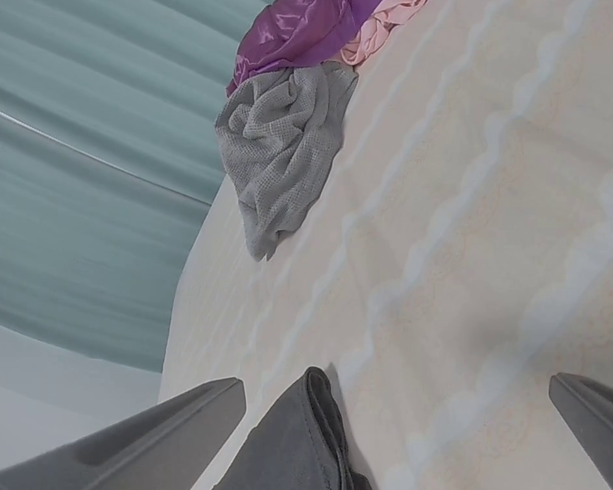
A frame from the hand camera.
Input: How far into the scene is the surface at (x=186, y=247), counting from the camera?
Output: 1938 mm from the camera.
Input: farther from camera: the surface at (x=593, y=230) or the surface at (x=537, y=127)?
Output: The surface at (x=537, y=127) is farther.
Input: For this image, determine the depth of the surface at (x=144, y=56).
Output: It's about 1315 mm away.
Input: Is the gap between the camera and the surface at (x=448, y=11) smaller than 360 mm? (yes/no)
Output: Yes
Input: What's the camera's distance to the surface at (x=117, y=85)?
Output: Around 1372 mm.
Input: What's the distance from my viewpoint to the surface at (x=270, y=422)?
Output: Its depth is about 229 mm.
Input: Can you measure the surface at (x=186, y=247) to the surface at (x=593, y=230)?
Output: They're about 2010 mm apart.
